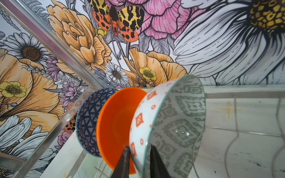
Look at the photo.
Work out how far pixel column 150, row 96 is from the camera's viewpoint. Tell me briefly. I'd estimate 84mm.
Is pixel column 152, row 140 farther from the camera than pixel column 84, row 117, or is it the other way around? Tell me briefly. Pixel column 84, row 117, I'd say.
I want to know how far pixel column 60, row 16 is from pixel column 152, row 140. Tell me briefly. It comes to 453mm.
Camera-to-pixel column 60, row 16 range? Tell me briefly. Roughly 329mm from the viewpoint.
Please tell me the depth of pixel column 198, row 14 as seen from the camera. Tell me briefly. Somewhere near 166mm.
